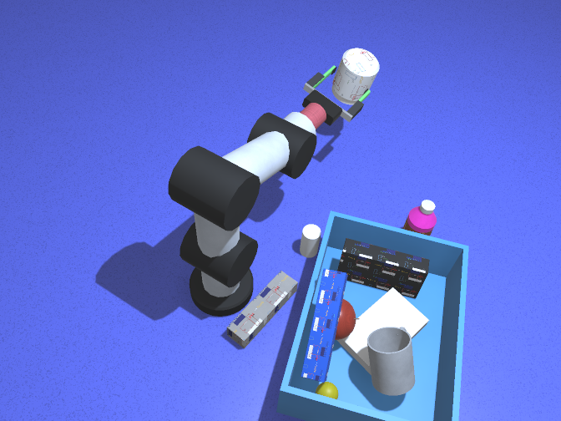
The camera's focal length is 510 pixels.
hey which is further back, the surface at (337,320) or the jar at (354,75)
The jar at (354,75)
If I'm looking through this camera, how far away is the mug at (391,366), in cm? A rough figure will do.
90 centimeters
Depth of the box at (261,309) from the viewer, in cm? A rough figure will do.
104 centimeters
